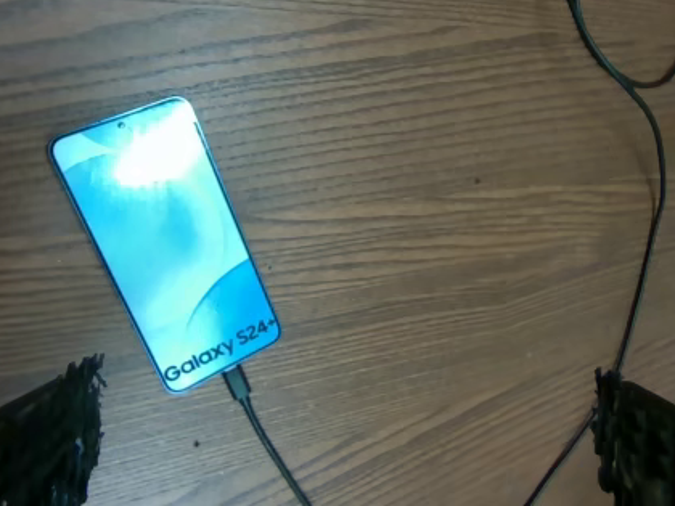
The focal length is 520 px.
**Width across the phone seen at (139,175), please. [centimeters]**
7 cm

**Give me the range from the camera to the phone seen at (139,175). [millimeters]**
281 mm

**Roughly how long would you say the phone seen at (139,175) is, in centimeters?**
16 cm

